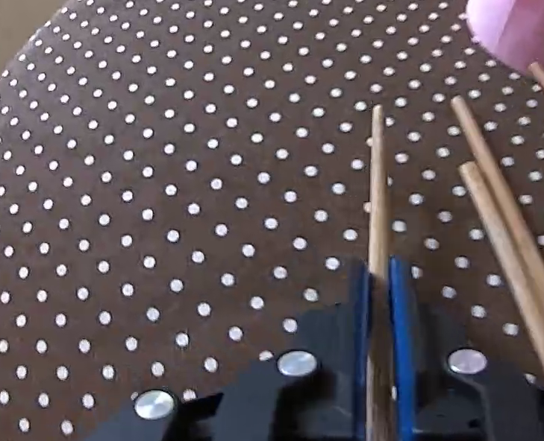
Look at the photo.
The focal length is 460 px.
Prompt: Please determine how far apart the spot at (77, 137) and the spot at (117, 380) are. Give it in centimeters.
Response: Around 9.4 centimeters, point to point.

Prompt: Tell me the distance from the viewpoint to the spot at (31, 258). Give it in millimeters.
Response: The camera is 147 millimeters from the spot at (31, 258).

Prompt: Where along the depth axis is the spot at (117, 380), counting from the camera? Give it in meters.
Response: Looks like 0.128 meters.

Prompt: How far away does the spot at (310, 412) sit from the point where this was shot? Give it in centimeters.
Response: Depth: 7.6 centimeters.

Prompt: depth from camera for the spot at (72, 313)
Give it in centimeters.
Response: Depth: 13.7 centimeters.

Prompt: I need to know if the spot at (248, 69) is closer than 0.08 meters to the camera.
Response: No

